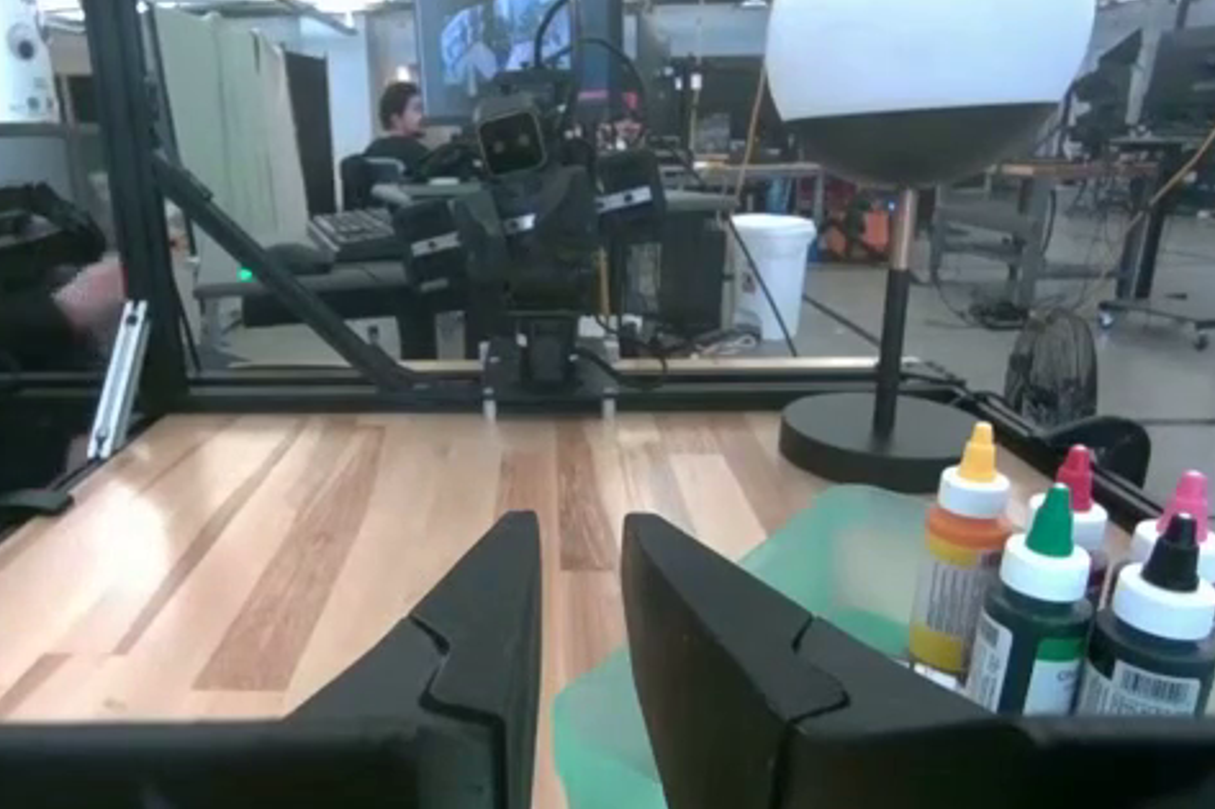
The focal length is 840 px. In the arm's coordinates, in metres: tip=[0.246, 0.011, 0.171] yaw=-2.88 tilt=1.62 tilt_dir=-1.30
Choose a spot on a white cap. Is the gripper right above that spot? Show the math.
White cap: at (1044, 576)
Where the gripper would land: below the picture
Offset right in the picture ≈ 0.189 m
Offset up in the picture ≈ 0.169 m
Picture right, in the arm's axes = (cos(yaw), sin(yaw)) = (cos(-2.88), sin(-2.88)) = (-0.966, -0.259)
Picture up, in the arm's axes = (-sin(yaw), cos(yaw)) = (0.259, -0.966)
Move = offset right × picture right + offset up × picture up = 0.189 × (-0.966, -0.259) + 0.169 × (0.259, -0.966) = (-0.139, -0.212) m
Goal = tip + move = (0.246, 0.011) + (-0.139, -0.212) = (0.107, -0.201) m
Distance to move = √((-0.139)² + (-0.212)²) = 0.254 m
Lined up (within 0.02 m)? 0.254 ≥ 0.02, so no
